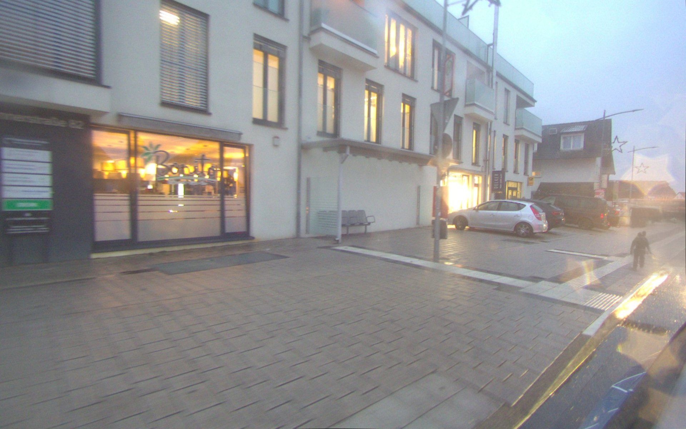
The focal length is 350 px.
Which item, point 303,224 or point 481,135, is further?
point 481,135

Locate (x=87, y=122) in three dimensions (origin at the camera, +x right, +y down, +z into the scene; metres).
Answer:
(-5.15, -1.75, 7.28)

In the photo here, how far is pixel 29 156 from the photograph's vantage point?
6.65 metres

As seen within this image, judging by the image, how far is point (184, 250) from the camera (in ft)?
28.9

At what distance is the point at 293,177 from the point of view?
37.2ft

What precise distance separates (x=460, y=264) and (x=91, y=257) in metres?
7.82

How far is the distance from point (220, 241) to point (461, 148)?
1517cm

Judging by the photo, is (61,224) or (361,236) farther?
(361,236)

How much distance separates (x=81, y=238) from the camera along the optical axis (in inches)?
289

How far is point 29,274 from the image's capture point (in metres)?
6.18

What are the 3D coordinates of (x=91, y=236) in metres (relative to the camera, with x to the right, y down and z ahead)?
(-5.20, 0.53, 7.47)

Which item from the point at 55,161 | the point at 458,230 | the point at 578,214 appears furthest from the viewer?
the point at 578,214

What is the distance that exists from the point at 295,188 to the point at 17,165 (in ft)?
21.8

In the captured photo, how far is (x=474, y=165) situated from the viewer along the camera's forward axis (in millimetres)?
21061

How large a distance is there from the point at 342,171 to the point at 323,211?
82.1 inches

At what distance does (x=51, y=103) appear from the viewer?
6.58 metres

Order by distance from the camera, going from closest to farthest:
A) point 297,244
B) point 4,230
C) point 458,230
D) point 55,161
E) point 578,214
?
point 4,230
point 55,161
point 297,244
point 458,230
point 578,214

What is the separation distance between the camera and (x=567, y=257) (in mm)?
9394

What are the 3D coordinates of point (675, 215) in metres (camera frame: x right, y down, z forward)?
(51.46, 0.73, 54.15)

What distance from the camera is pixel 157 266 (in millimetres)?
6833

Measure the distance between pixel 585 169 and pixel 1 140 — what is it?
43163 mm

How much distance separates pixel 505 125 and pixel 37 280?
25.7m

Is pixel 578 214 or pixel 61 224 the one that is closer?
pixel 61 224
